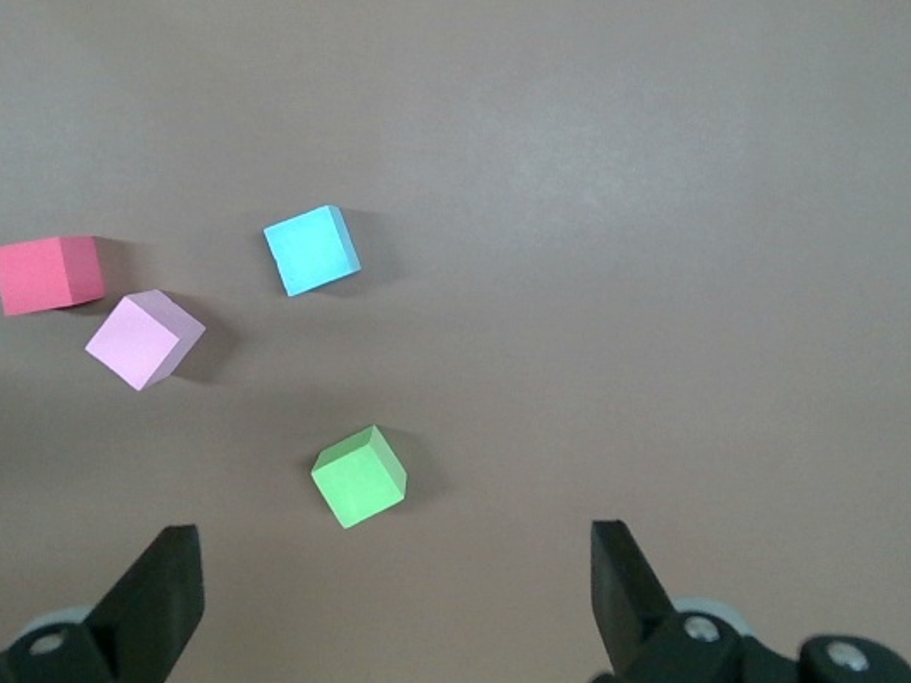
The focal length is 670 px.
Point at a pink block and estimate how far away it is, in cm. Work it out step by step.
Position in the image: (148, 334)
Endpoints: (117, 374), (173, 303)
Size in pixels = √((173 - 117)² + (374 - 303)²) = 90 px
Real size ≈ 7.7 cm
Depth = focal length · real size / size in pixels = 670 · 7.7 / 90 = 57.3 cm
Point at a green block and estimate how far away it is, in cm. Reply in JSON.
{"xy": [360, 476], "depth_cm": 57.3}
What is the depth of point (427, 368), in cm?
62.6
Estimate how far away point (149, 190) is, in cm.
61.1
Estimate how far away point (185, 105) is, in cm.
60.3
